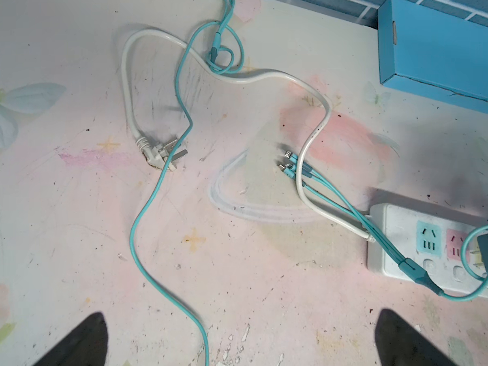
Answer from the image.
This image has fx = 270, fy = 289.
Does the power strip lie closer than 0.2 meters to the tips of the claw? no
